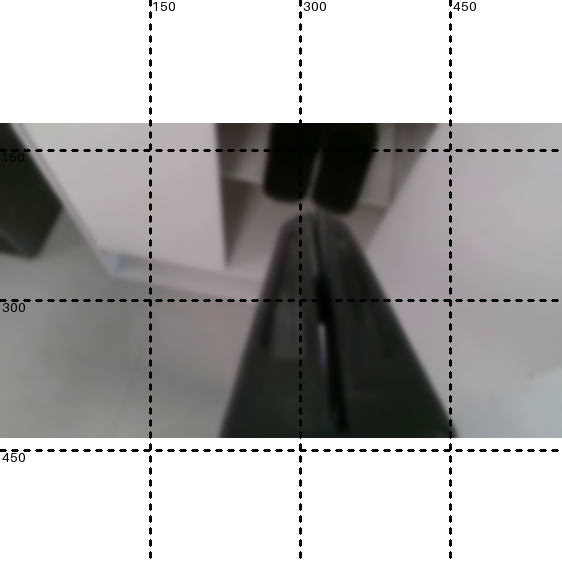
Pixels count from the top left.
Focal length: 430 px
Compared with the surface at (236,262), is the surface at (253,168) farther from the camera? no
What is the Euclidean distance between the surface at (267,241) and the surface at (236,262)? about 79 millimetres
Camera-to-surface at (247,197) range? about 953 millimetres
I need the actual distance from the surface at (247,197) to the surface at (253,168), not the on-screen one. about 235 millimetres
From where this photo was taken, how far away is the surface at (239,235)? about 930 millimetres
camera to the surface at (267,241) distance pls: about 921 millimetres
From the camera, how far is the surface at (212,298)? about 1025 millimetres
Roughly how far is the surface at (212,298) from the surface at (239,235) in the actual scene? about 185 millimetres
